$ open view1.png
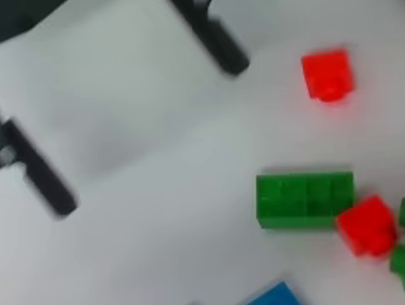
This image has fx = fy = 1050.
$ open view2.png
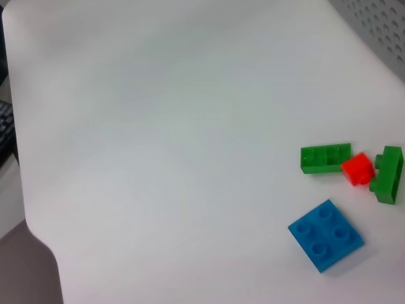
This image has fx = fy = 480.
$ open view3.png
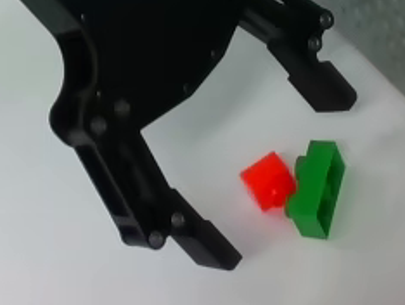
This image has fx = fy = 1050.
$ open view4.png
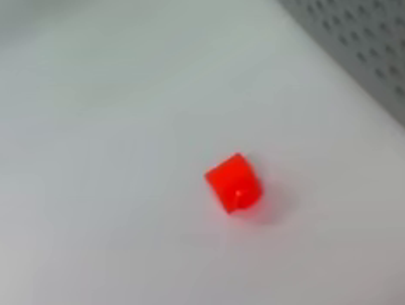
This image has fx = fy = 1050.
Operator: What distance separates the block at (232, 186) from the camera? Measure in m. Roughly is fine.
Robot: 0.36 meters
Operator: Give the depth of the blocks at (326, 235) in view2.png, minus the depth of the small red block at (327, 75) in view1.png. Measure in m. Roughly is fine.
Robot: -0.08 meters
